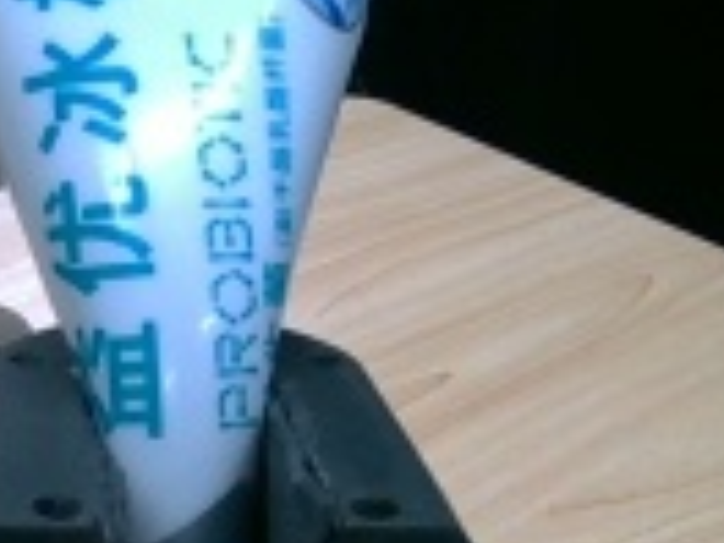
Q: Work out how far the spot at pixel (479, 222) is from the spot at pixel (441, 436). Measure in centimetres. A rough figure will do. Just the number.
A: 13
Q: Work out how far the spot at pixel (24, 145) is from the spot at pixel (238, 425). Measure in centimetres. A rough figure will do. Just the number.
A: 3
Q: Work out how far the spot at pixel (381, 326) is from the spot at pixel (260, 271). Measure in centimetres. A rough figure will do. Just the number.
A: 29
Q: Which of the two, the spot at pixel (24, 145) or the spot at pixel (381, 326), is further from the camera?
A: spot at pixel (381, 326)
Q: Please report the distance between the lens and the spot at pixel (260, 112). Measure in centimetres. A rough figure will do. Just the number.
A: 9
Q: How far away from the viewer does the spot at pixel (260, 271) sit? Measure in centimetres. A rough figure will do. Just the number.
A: 9
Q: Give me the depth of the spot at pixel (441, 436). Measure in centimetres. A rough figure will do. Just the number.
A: 34
